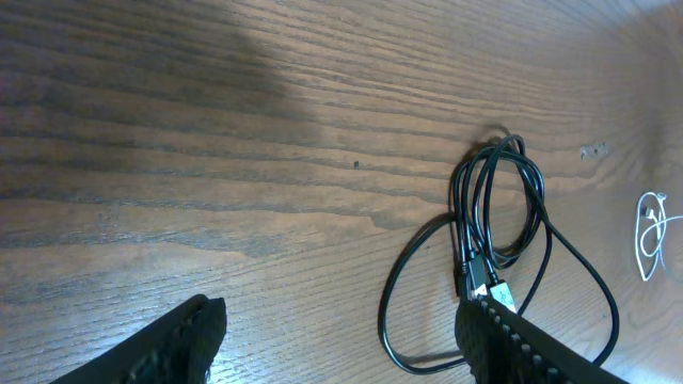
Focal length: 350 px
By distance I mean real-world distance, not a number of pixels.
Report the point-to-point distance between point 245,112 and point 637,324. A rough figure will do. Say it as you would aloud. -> sixty-three centimetres
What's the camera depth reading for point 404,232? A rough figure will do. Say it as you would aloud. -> twenty-three centimetres
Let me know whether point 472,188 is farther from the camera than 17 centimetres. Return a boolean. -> true
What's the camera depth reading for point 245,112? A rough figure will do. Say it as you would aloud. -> seventeen centimetres
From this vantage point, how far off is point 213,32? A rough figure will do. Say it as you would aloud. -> sixteen centimetres
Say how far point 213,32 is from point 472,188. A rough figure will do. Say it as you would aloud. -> twenty-one centimetres
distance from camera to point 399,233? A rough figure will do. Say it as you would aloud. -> twenty-two centimetres
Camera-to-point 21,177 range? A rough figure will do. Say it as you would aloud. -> twelve centimetres
